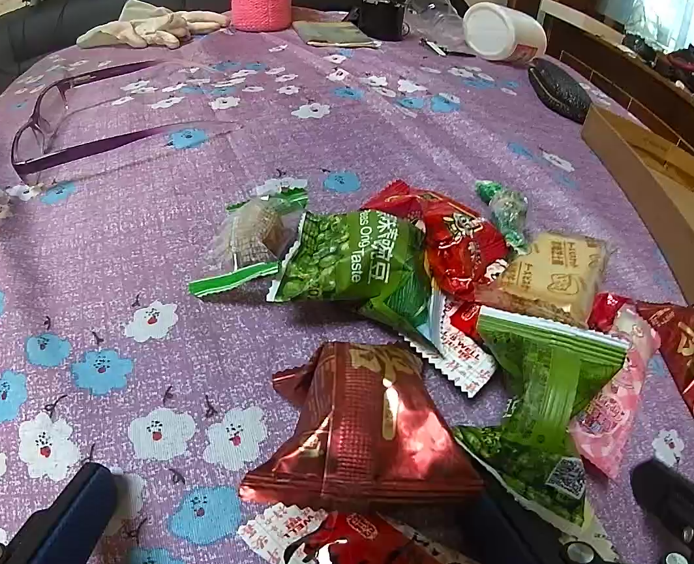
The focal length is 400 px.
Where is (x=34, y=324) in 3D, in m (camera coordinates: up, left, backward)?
(-0.012, 0.123, -0.124)

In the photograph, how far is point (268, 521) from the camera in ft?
0.308

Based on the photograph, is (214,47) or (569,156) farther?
(214,47)

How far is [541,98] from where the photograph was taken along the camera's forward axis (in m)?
0.379

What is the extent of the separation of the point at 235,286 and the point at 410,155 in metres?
0.147

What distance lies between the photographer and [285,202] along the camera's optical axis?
0.156 meters

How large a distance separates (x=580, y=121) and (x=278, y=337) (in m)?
0.403

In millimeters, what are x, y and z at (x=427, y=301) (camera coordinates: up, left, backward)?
(-6, -28, -137)

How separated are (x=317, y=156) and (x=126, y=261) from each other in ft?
0.394

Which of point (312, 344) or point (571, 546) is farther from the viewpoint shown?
point (312, 344)

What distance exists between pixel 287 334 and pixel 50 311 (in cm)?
9.9

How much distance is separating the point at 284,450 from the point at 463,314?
0.089 m

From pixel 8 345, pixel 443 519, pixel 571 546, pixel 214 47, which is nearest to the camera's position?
pixel 571 546

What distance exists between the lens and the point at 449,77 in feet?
1.200

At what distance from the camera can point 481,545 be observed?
80mm

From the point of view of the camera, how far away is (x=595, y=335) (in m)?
0.110

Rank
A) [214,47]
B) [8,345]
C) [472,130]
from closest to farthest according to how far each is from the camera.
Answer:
[8,345] < [472,130] < [214,47]

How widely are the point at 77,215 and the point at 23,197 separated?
0.192 feet

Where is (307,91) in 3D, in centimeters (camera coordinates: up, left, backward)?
(14.9, 2.5, -28.6)

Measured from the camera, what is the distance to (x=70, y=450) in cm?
9.6

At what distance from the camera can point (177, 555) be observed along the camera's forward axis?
83 millimetres

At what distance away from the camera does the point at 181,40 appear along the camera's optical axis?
0.411 m

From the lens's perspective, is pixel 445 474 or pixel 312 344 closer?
pixel 445 474
